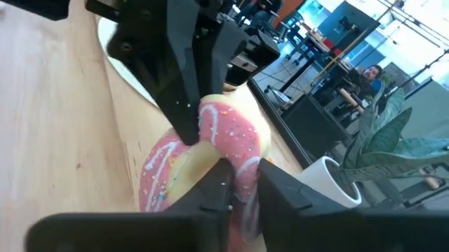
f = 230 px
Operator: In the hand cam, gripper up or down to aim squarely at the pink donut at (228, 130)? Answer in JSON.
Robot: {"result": "up"}
